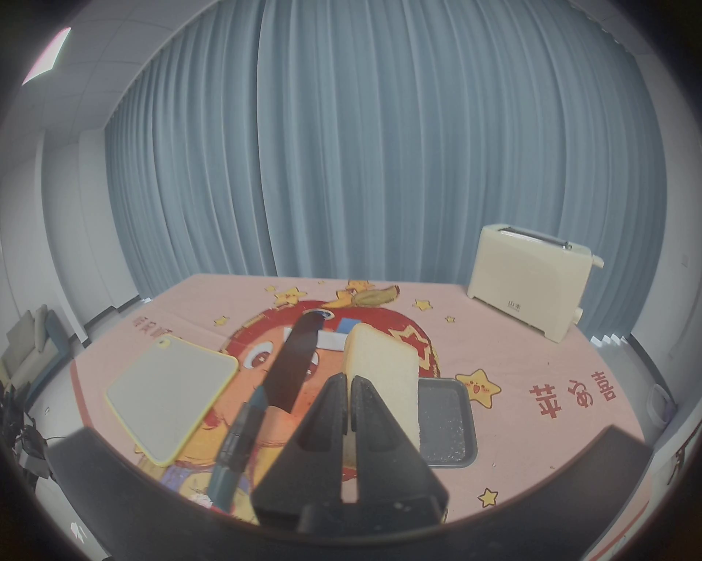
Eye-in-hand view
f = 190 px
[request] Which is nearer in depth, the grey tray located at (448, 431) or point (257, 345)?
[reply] the grey tray located at (448, 431)
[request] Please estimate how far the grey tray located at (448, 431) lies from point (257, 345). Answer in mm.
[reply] 304 mm
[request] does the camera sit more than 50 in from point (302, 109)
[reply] no
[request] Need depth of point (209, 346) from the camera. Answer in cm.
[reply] 29.0 cm
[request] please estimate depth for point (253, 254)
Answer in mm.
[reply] 1146 mm
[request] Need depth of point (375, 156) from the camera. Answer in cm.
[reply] 75.8 cm
